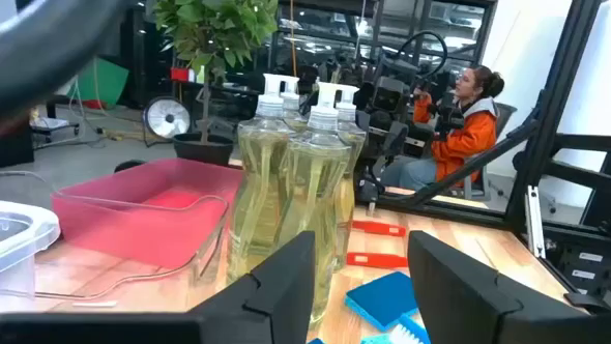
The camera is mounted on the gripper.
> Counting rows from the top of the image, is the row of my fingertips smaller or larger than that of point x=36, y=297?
Smaller.
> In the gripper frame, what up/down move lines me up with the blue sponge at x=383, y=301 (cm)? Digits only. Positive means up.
-20.5
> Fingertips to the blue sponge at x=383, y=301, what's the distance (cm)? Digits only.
31.5
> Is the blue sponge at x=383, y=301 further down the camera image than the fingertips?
Yes.
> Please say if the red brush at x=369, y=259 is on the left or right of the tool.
right
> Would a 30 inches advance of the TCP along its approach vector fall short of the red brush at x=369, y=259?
No.
